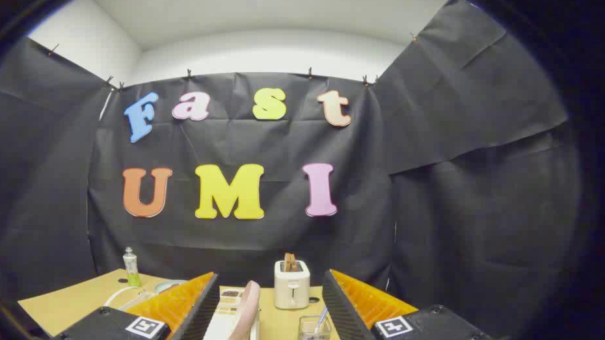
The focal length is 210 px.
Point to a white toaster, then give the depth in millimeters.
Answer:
[291,285], 575 millimeters

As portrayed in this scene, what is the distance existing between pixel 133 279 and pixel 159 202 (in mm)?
451

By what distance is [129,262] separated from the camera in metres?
0.511

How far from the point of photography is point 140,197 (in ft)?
2.614

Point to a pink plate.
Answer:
[246, 312]

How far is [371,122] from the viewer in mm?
1124

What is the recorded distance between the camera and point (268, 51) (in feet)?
3.936

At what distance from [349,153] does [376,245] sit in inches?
21.69

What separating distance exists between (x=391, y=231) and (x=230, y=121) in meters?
1.042

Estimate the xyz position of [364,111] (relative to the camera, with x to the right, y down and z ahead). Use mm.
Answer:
(357, -384, 1112)

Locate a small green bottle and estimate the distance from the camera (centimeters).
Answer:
(131, 267), 51.1 centimeters

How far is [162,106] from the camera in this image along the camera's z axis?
923 millimetres

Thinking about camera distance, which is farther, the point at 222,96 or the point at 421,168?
the point at 222,96

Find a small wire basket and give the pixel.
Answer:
[314,334]

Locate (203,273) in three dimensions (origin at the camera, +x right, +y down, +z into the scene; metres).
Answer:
(-0.453, 0.551, 0.788)

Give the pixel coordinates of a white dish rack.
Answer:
(225,339)

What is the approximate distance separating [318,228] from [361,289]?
2.896 feet

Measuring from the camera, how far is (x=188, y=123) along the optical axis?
933mm

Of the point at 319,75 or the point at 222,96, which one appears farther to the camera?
the point at 319,75

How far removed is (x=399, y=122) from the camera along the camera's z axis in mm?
976

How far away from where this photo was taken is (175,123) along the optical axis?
36.22 inches

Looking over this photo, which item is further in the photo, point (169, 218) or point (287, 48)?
point (287, 48)
